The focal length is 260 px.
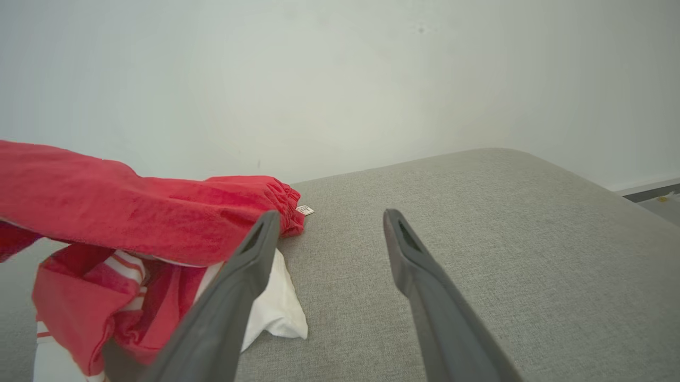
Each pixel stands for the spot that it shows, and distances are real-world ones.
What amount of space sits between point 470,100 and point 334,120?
303 mm

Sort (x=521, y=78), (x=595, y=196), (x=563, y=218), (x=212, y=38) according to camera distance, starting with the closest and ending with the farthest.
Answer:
(x=563, y=218) < (x=595, y=196) < (x=212, y=38) < (x=521, y=78)

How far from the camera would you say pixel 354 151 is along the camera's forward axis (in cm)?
60.4

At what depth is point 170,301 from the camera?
194mm

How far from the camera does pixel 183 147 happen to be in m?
0.575

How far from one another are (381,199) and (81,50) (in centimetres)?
64.6

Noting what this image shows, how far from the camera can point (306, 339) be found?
0.644 ft

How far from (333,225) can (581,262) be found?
23.3 centimetres

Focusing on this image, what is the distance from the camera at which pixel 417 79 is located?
1.776ft

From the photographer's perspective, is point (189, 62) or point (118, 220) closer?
point (118, 220)

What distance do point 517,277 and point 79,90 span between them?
803mm

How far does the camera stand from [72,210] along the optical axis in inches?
6.10

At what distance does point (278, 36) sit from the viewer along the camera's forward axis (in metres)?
0.492

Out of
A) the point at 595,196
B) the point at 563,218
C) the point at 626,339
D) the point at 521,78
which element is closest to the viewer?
the point at 626,339

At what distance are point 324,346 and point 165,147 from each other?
1.937ft

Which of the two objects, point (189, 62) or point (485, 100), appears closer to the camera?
point (189, 62)

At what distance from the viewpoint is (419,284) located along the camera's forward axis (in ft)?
0.255

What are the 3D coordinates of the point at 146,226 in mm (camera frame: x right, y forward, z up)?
(-131, 173, -10)

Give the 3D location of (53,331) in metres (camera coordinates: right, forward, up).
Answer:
(-0.176, 0.149, -0.074)

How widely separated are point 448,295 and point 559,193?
328 millimetres

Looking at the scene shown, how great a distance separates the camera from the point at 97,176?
0.169 meters

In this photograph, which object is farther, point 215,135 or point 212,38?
point 215,135

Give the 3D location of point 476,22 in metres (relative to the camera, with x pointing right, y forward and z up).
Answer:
(0.268, 0.497, 0.371)
